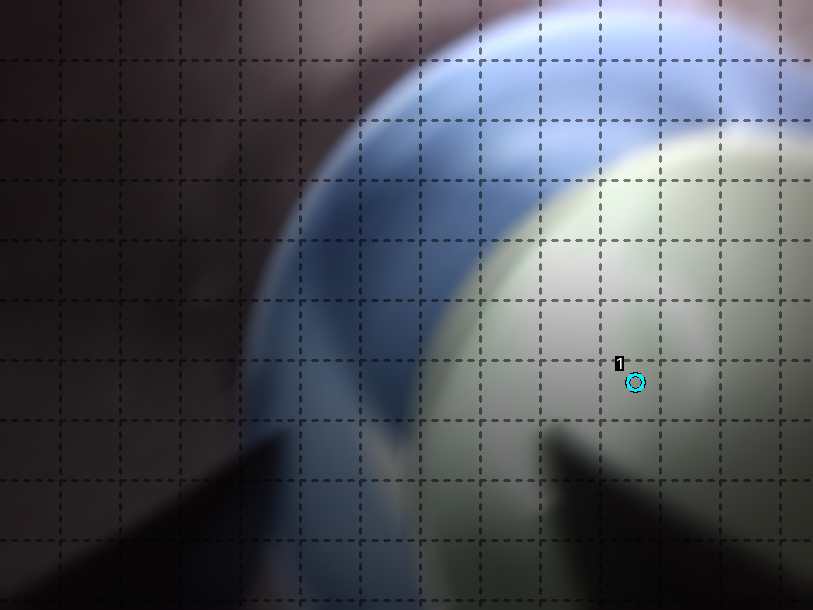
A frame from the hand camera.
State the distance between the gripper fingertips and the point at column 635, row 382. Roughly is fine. approximately 9 cm
